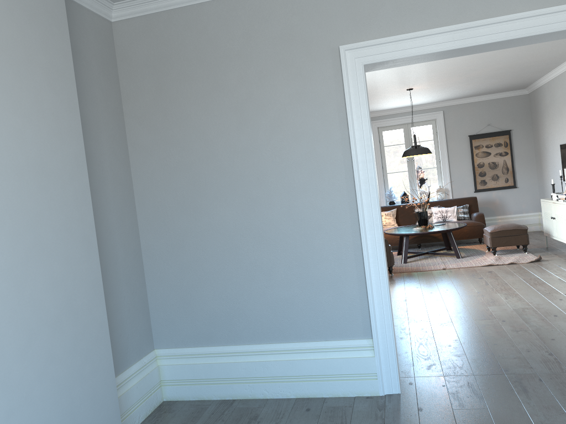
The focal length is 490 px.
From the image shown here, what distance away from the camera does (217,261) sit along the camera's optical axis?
131 inches

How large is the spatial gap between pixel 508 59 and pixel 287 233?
16.2 feet

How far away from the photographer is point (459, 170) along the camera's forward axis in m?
9.77

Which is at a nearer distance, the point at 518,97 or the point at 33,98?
the point at 33,98

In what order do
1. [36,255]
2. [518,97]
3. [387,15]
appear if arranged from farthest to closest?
[518,97], [387,15], [36,255]

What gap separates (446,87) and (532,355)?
5.66 meters

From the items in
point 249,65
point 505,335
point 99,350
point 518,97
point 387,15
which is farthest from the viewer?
point 518,97

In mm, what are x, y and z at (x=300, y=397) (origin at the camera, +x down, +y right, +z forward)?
(1233, 114, 3203)

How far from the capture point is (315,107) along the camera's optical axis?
10.2 feet

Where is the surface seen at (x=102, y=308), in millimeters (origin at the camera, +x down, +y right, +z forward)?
(502, -905, 2457)

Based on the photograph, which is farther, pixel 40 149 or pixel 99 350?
pixel 99 350

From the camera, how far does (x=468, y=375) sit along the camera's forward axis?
10.6ft

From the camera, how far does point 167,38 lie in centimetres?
330

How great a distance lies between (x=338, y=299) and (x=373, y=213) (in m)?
0.60

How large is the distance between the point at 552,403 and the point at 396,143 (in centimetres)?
775

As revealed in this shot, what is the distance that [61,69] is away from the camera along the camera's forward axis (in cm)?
235

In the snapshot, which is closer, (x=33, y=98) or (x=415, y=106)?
(x=33, y=98)

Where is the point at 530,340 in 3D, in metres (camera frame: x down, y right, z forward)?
(1.00, 1.88, 3.72)

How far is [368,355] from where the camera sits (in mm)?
3100

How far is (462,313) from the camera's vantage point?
15.2ft

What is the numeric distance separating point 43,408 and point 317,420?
1519 mm

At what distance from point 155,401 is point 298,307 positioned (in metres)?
1.17

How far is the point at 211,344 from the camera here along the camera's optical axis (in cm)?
336
